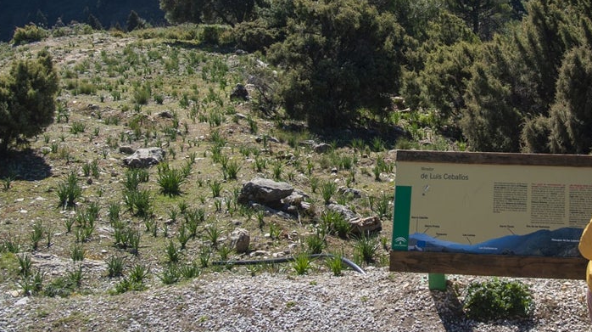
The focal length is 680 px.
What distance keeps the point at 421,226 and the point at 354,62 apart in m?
11.8

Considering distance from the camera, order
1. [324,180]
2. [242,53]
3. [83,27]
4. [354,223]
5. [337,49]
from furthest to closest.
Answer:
[83,27], [242,53], [337,49], [324,180], [354,223]

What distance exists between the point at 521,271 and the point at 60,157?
27.0 ft

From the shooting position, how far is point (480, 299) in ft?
17.8

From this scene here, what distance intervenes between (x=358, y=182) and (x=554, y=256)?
19.0 ft

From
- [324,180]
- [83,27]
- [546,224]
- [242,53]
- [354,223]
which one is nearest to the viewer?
[546,224]

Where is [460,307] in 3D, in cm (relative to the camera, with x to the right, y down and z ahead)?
(136, 117, 555)

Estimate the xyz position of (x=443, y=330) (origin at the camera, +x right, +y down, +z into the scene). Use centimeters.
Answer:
(115, 129, 528)

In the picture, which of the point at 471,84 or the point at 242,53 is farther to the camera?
the point at 242,53

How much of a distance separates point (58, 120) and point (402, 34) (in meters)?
9.11

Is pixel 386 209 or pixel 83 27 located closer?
pixel 386 209

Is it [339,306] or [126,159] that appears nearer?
[339,306]

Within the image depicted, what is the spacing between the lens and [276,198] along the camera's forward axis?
908cm

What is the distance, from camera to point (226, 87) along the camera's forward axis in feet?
60.7

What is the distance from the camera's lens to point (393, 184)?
1102 centimetres

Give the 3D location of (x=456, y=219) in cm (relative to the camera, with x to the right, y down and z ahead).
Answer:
(128, 43, 532)

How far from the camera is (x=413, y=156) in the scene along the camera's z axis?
17.6 feet

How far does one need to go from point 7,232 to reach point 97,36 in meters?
22.5

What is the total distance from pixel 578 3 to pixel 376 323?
886 centimetres

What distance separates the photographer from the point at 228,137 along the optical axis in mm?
13528

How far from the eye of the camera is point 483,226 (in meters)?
5.28

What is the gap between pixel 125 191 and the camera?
9353 millimetres

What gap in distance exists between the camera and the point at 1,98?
429 inches
